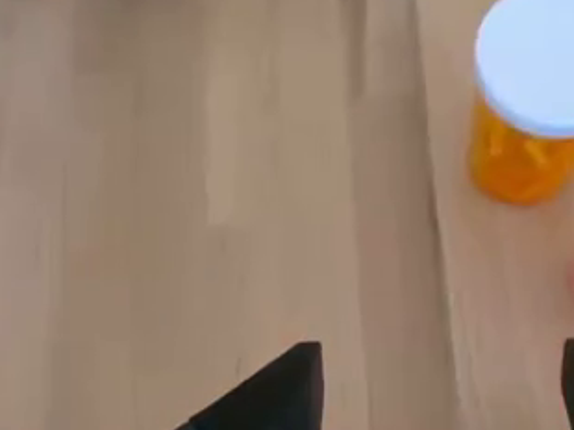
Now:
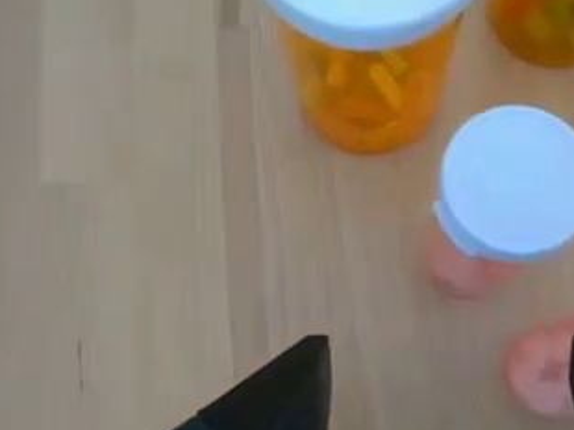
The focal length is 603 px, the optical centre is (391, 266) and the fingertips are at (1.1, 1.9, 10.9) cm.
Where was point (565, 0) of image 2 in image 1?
out of view
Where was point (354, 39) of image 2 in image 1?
[550, 130]
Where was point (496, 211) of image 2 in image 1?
out of view
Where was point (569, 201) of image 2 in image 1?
out of view
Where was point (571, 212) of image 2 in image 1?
out of view
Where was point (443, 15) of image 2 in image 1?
out of view
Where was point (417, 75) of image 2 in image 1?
[564, 147]
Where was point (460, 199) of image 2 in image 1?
out of view
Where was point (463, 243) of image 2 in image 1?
out of view
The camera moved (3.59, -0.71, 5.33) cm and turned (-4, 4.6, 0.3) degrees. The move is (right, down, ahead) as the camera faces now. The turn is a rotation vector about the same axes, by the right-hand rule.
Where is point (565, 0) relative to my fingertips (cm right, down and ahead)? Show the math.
Match in image 1: out of view, so can't triangulate
Depth by eye ≈ 15.1 cm
Right of the camera = (x − centre x) × depth ÷ focal length = (565 − 391) × 15.1 ÷ 603 = 4.4 cm
Down from the camera = (y − centre y) × depth ÷ focal length = (0 − 266) × 15.1 ÷ 603 = -6.7 cm
Offset = (right, down, depth) − fingertips = (4.4, -6.7, 15.1) − (1.1, 1.9, 10.9) = (3.3, -8.6, 4.2) cm
Between the fingers? no
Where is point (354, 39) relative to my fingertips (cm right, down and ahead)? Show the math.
Match in image 1: (550, 130)
Lens distortion: small
Corrected for the turn = (550, 130) rotated by (4, -4.6, -0.3) degrees = (501, 87)
Disparity in x = 501 − 354 = 147 px
Pixels from centre = 501 − 391 = 110 px
Depth = (focal length × move right − pixels from centre × move ahead) ÷ disparity = (603 × 3.59 − 110 × 5.33) ÷ 147 = (2164.77 − 586.3) ÷ 147 = 1578.47 ÷ 147 = 10.7 cm
Right of the camera = (x − centre x) × depth ÷ focal length = (354 − 391) × 10.7 ÷ 603 = -0.7 cm
Down from the camera = (y − centre y) × depth ÷ focal length = (39 − 266) × 10.7 ÷ 603 = -4.0 cm
Offset = (right, down, depth) − fingertips = (-0.7, -4.0, 10.7) − (1.1, 1.9, 10.9) = (-1.8, -5.9, -0.2) cm
Between the fingers? no
